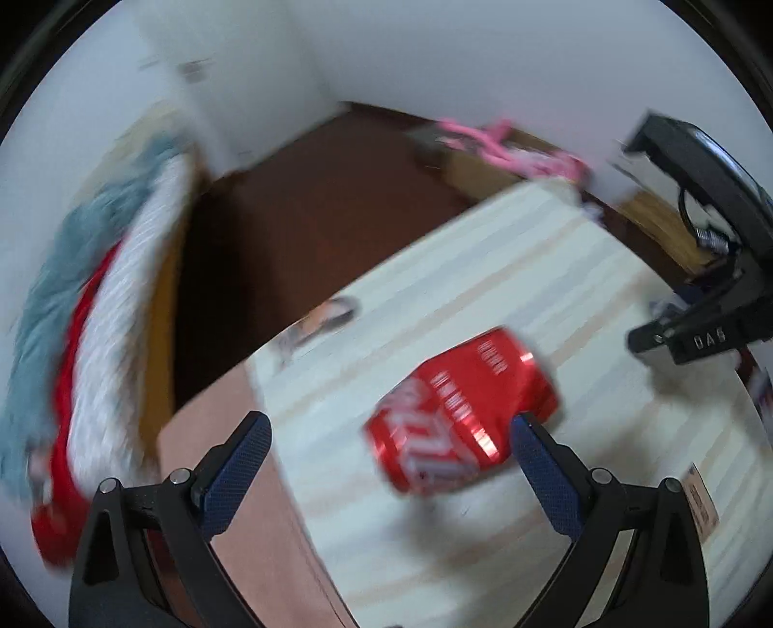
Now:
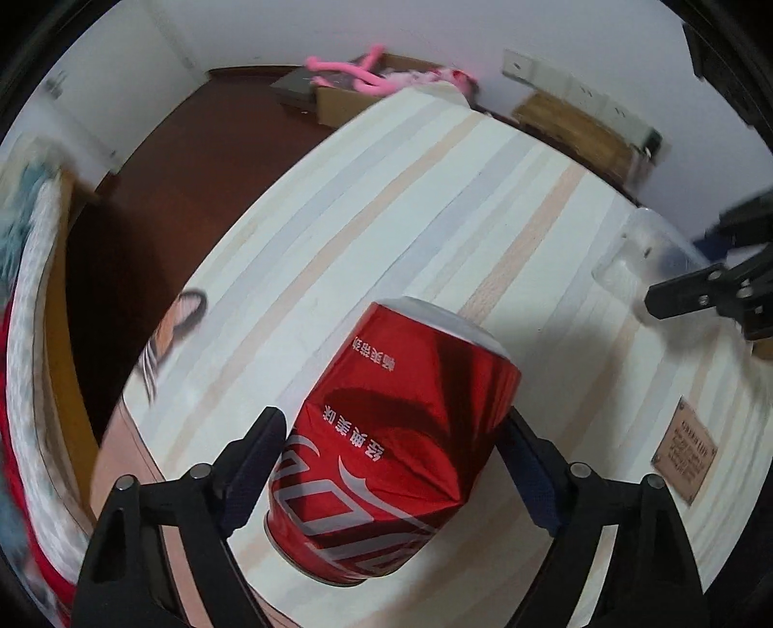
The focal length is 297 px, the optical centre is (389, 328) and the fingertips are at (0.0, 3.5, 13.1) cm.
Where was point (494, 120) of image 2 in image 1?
[592, 223]
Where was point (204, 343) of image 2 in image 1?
[347, 338]
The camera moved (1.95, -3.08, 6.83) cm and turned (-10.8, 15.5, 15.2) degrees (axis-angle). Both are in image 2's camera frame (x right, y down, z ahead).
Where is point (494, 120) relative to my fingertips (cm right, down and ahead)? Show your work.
Match in image 1: (592, 223)
Lens distortion: too large to triangulate
Depth by eye ≈ 17.8 cm
Right of the camera ≈ 8.2 cm
Down from the camera ≈ -16.1 cm
Offset = (right, down, depth) - fingertips = (8.2, -16.1, 17.8) - (0.0, 3.5, 13.1) = (8.2, -19.6, 4.7) cm
Between the fingers? no
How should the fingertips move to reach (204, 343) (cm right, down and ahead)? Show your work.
Match in image 1: (347, 338)
Lens distortion: too large to triangulate
Depth by eye ≈ 16.6 cm
Right of the camera ≈ -12.0 cm
Down from the camera ≈ 1.0 cm
Offset = (right, down, depth) - fingertips = (-12.0, 1.0, 16.6) - (0.0, 3.5, 13.1) = (-12.0, -2.5, 3.5) cm
Between the fingers? no
